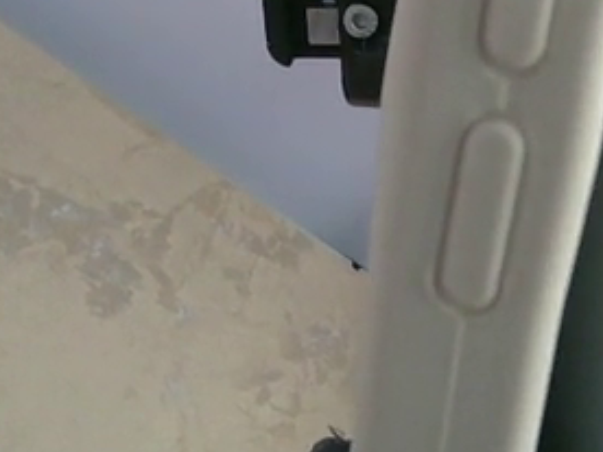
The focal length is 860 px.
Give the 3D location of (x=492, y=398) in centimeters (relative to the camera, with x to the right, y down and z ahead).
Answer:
(1.2, 1.1, 5.3)

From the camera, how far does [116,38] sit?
766 mm

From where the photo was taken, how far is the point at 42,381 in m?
0.479

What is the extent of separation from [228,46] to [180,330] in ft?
0.954

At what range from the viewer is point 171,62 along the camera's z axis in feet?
2.518

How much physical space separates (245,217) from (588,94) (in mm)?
663

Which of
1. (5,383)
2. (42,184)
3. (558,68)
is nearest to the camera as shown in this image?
(558,68)

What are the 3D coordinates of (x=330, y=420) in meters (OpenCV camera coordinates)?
(0.021, 0.132, 0.591)

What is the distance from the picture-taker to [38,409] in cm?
46.5

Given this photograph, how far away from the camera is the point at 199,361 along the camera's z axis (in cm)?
55.9

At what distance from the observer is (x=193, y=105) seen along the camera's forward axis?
78.4 cm

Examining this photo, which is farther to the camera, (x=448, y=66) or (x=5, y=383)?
(x=5, y=383)

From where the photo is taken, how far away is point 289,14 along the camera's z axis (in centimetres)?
18.9

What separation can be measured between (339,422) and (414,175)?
22.12 inches

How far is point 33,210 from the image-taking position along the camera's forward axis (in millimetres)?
571

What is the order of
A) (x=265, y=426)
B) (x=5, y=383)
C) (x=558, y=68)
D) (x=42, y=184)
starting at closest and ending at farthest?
(x=558, y=68)
(x=5, y=383)
(x=265, y=426)
(x=42, y=184)

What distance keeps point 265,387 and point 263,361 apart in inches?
0.93

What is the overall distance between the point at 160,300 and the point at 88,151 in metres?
0.141

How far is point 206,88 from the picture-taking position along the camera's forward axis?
30.51 inches

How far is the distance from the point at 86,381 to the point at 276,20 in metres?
0.350

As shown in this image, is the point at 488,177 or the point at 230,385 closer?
the point at 488,177

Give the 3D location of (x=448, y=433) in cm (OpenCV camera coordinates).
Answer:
(0.9, 1.3, 5.4)

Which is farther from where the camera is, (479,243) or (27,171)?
(27,171)
